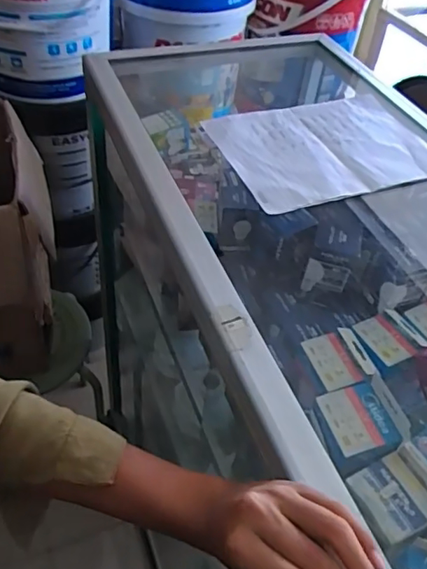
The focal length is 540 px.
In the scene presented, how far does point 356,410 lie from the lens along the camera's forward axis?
1.740 ft

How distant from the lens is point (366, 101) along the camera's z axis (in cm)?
73.3

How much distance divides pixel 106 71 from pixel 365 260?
0.43 meters

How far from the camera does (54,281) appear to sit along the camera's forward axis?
1449 mm

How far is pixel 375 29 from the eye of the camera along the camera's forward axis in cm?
168.6

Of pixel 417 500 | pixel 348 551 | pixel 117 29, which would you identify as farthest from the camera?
pixel 117 29

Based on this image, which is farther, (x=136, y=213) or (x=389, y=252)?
(x=136, y=213)

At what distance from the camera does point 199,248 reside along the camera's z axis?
1.595 ft

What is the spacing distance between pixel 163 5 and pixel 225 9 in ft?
0.42

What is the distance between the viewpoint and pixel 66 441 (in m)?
0.37

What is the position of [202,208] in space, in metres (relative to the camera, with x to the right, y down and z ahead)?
(-0.015, -0.105, 0.733)

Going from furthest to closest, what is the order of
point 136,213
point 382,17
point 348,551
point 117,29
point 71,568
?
point 71,568 > point 382,17 > point 117,29 > point 136,213 > point 348,551

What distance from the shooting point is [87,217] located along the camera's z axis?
1.27m

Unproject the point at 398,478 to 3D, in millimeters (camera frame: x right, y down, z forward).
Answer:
(168, 174, 502)

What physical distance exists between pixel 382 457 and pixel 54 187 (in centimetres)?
94.0

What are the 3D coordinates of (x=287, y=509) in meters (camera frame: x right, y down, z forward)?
(0.040, 0.120, 0.299)

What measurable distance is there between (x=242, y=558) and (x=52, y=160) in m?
1.02

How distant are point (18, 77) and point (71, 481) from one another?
34.48 inches

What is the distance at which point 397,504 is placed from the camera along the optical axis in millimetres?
484

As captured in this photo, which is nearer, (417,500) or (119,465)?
(119,465)

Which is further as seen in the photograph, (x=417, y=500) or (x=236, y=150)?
(x=236, y=150)

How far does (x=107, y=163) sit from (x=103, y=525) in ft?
2.93

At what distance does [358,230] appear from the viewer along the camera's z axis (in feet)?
2.09
